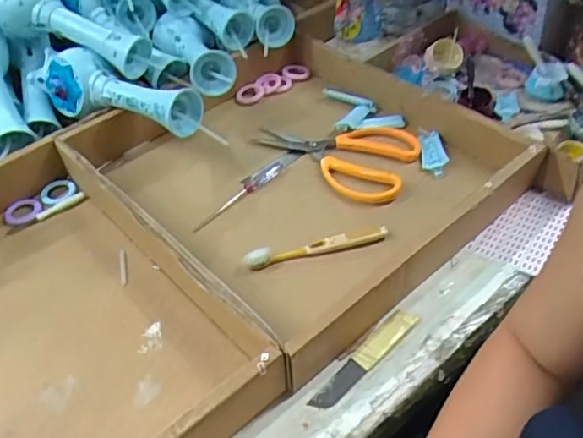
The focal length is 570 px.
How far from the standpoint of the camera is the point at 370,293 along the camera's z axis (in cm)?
45.1

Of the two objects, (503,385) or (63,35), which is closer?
(503,385)

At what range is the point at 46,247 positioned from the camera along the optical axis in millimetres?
559

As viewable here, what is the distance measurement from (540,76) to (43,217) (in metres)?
0.599

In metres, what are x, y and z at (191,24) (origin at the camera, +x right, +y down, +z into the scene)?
(-0.128, -0.247, 0.729)

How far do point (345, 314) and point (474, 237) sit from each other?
7.56 inches

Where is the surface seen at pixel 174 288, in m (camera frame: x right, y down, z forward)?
(-0.106, 0.063, 0.517)

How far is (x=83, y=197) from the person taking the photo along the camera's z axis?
611 millimetres

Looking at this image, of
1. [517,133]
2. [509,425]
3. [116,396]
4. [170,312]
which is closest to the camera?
[509,425]

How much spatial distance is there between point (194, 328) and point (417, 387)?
19.0 cm

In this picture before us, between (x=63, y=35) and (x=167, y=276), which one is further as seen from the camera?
(x=63, y=35)

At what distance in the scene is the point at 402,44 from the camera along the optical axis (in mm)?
753

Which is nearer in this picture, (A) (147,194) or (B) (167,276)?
(B) (167,276)

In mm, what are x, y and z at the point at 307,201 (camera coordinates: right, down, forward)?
(16, -18, 600)

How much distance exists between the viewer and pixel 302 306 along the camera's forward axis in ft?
1.554

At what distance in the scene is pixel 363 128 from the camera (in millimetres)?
674

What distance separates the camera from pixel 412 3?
0.812 metres

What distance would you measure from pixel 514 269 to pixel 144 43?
18.42 inches

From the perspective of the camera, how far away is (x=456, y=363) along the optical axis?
18.73 inches

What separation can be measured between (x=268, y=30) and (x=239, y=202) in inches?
10.52

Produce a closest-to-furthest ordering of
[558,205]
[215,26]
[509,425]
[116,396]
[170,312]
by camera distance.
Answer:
[509,425]
[116,396]
[170,312]
[558,205]
[215,26]

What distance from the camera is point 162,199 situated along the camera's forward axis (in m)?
0.599

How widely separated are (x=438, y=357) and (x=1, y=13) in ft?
1.945
